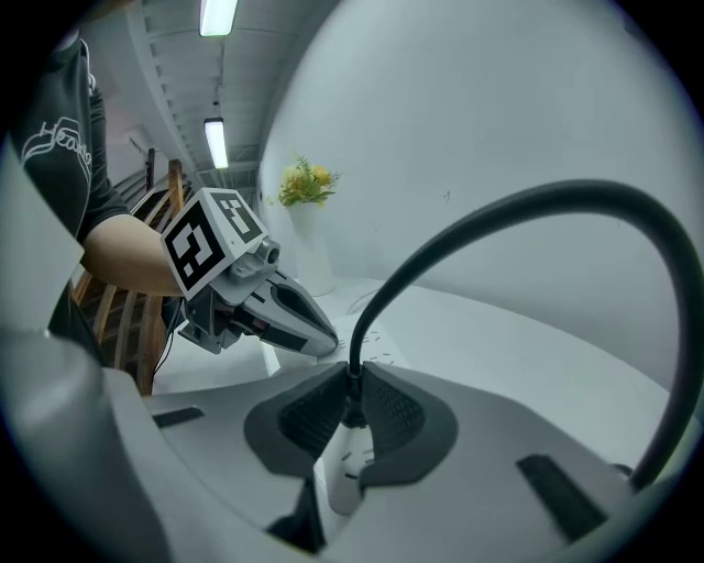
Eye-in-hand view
The distance from the camera to the point at column 301, row 136 is 78.6 cm.
Measured from the camera, the farther of the point at column 388, row 357 and the point at column 449, row 282 is the point at column 449, row 282.
The point at column 234, row 276 is at a depth of 11.7 cm.
In camera coordinates, the point at column 262, row 198 has a depth of 235.1 cm.
